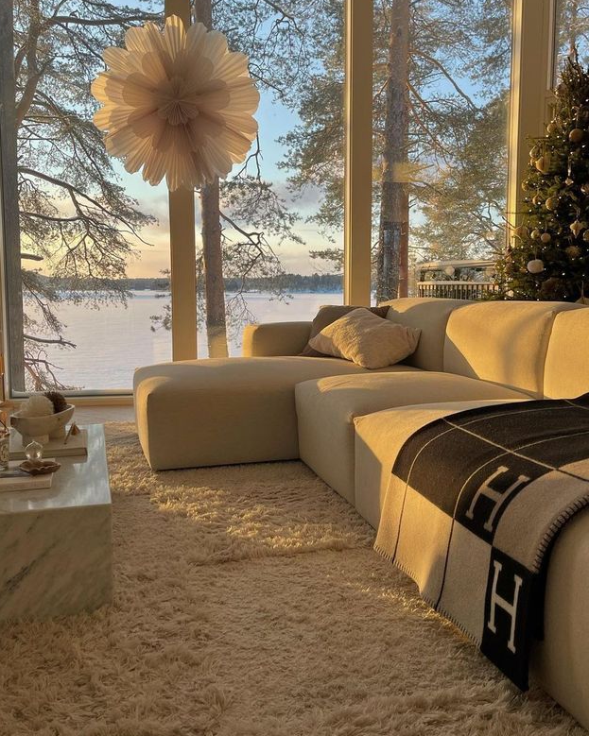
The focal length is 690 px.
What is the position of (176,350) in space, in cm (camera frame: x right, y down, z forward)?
(-85, -13, 503)

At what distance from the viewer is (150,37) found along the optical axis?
2858 millimetres

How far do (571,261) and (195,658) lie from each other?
362 centimetres

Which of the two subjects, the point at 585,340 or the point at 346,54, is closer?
the point at 585,340

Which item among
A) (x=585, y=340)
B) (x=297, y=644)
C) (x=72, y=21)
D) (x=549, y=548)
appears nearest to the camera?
(x=549, y=548)

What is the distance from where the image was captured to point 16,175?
4.81 metres

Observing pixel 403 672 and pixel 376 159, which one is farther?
pixel 376 159

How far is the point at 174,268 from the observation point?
195 inches

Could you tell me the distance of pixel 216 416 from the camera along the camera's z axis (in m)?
2.97

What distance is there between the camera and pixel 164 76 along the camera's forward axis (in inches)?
115

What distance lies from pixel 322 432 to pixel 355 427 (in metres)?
0.28

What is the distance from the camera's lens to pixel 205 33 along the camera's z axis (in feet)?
9.43

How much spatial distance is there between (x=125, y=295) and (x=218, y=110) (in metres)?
2.26

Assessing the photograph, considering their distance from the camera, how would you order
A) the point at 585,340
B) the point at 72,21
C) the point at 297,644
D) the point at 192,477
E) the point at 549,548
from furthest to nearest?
1. the point at 72,21
2. the point at 192,477
3. the point at 585,340
4. the point at 297,644
5. the point at 549,548

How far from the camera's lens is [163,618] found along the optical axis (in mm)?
1700

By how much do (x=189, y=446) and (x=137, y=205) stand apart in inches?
101

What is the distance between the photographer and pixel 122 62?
2.88 metres

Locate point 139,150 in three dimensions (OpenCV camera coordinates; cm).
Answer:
(-70, -98, 310)

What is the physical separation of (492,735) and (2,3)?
5179 mm

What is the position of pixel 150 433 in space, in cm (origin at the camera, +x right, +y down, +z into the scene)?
(-60, 27, 293)

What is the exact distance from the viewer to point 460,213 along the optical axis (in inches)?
209

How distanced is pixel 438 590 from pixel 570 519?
0.46 m

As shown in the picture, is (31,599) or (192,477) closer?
(31,599)
